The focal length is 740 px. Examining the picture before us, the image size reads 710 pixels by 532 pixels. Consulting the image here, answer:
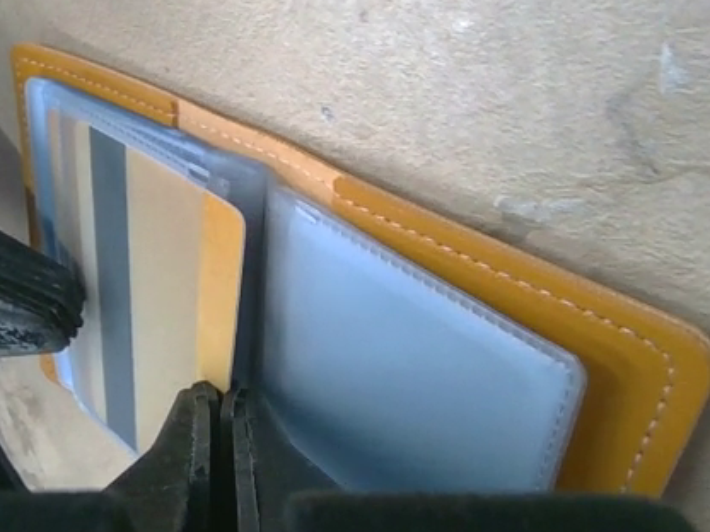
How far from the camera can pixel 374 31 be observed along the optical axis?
11.5 cm

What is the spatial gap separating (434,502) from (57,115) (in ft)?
0.48

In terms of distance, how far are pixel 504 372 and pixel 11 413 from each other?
0.22m

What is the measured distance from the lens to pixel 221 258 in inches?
5.30

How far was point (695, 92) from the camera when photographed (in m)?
0.09

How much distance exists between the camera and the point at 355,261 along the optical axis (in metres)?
0.12

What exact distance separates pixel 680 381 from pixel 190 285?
85 mm

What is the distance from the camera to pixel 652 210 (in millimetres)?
99

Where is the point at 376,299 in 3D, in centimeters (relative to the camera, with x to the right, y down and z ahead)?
(0.3, 0.5, 11.9)

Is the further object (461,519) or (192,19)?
(192,19)

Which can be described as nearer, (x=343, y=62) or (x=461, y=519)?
(x=461, y=519)

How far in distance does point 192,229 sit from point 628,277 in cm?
7.5

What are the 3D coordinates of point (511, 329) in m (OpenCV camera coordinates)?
(0.021, 0.009, 0.106)

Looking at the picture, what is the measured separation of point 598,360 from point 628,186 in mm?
23

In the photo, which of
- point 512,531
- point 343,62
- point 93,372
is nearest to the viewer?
point 512,531

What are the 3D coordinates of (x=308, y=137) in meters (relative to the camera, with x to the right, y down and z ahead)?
(-0.009, -0.023, 0.130)

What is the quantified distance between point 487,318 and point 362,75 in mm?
43

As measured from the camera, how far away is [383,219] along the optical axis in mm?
119

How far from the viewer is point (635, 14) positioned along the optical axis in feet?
0.30

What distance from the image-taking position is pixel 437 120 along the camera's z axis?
0.11 meters

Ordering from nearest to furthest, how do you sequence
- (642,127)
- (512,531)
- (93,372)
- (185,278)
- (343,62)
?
(512,531) → (642,127) → (343,62) → (185,278) → (93,372)

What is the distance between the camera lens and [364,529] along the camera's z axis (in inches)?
1.36

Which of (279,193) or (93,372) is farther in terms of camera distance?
(93,372)
